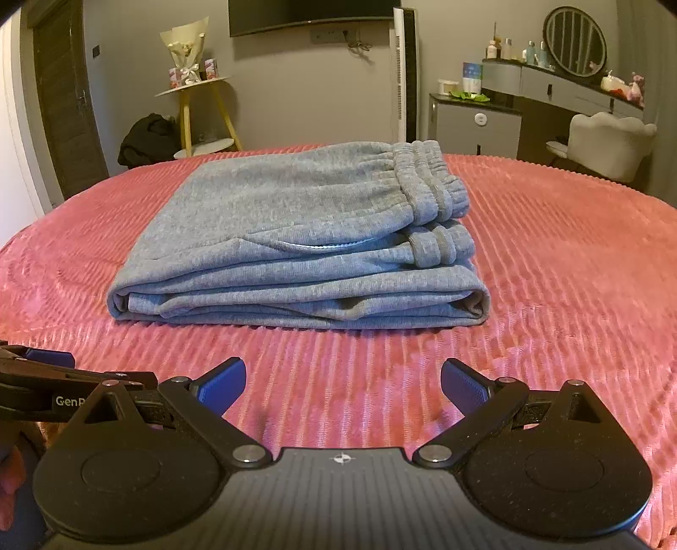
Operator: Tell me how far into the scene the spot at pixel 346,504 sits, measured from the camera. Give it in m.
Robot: 0.047
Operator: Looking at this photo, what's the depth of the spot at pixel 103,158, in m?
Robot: 2.119
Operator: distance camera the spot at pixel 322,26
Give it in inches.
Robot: 56.3
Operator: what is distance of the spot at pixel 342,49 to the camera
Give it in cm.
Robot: 152.2
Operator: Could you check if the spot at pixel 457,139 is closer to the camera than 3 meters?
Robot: yes
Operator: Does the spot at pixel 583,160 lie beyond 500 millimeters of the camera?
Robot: yes
